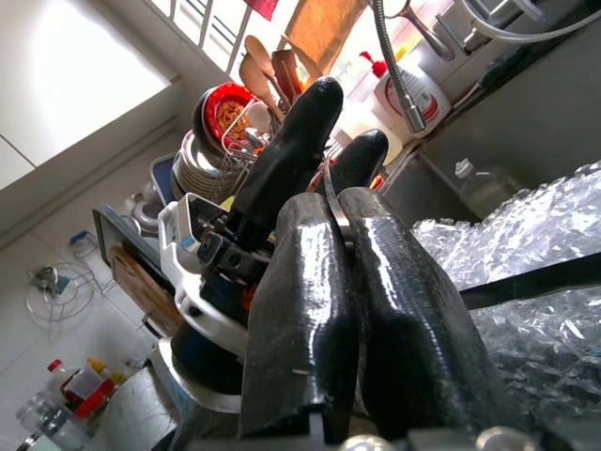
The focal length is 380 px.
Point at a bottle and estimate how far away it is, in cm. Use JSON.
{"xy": [489, 187], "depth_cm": 63.7}
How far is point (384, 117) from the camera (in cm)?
76.1
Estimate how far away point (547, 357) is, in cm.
11.6
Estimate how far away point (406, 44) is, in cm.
65.6
